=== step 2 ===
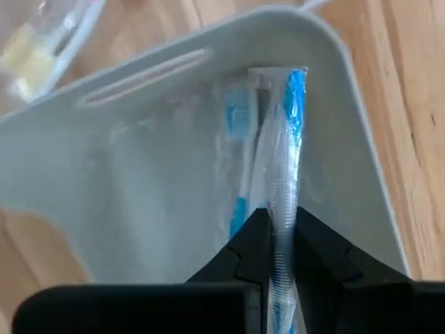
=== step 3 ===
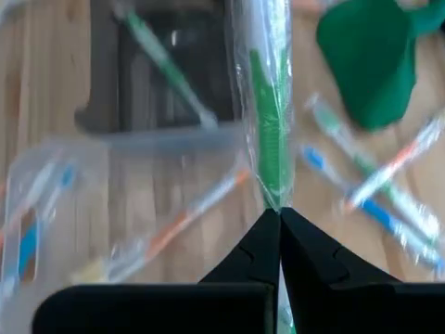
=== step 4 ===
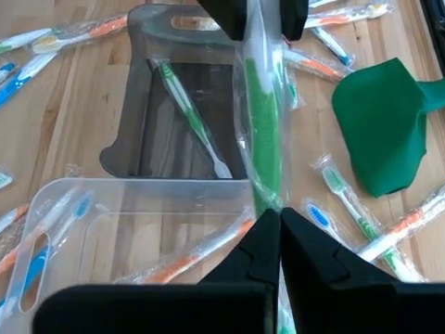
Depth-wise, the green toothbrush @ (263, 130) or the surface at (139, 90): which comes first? The green toothbrush @ (263, 130).
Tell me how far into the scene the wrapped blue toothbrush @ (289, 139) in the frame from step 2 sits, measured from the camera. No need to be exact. 3 inches.
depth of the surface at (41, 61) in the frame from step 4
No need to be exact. 15 inches.
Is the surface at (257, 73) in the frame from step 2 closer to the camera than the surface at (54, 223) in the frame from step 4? Yep.
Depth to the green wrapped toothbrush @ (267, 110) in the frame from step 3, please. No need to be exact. 4 inches.
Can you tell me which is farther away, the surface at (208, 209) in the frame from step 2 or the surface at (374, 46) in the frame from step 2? The surface at (208, 209) in the frame from step 2.
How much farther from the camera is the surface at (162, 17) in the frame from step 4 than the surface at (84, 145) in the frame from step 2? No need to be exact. 6 inches.
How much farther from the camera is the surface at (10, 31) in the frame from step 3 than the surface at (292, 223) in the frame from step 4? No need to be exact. 11 inches.
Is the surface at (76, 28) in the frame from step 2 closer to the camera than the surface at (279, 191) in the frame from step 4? Nope.
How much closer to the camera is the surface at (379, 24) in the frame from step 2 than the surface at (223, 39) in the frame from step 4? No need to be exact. 9 inches.
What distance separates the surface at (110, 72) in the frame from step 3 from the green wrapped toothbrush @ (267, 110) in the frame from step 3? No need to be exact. 11 inches.
